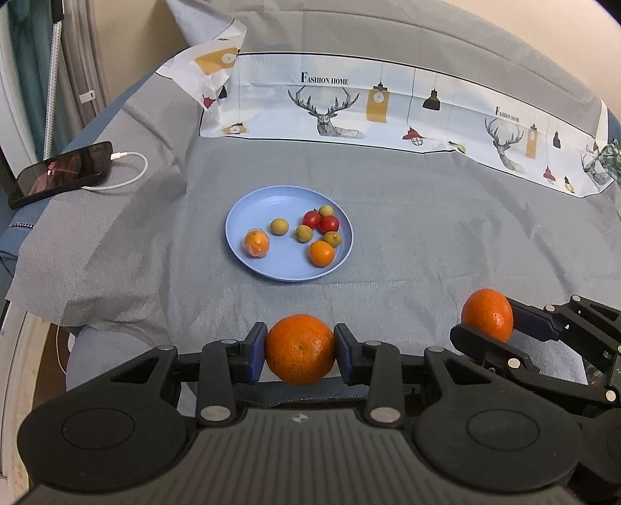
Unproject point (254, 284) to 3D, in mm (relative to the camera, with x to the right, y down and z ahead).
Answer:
(-66, 34, 391)

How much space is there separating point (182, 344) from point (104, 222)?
0.175m

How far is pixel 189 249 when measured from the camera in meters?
0.418

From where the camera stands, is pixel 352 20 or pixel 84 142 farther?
pixel 352 20

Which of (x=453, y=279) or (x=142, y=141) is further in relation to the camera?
(x=453, y=279)

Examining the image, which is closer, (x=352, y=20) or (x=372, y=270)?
(x=372, y=270)

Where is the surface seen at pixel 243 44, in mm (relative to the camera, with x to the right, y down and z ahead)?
(-147, -536, 561)

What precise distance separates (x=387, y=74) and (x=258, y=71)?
1.115 ft

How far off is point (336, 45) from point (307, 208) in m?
0.473

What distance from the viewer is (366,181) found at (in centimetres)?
56.7

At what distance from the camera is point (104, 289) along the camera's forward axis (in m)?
0.239

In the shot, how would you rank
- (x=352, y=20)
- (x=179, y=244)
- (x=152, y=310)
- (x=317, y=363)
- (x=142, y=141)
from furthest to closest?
(x=352, y=20)
(x=179, y=244)
(x=142, y=141)
(x=152, y=310)
(x=317, y=363)

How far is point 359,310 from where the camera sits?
38.9 centimetres

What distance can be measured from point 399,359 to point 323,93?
2.468 ft

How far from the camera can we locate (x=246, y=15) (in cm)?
50.9

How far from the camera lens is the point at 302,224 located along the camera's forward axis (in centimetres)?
45.0

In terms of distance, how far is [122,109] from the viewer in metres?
0.331

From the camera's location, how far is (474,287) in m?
0.424

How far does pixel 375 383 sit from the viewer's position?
0.247ft

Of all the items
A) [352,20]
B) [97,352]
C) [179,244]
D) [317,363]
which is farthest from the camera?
[352,20]

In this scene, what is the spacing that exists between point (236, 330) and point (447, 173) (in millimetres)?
598

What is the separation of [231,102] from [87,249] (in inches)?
23.49

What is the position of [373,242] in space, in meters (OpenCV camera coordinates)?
(0.117, -0.028, 0.467)
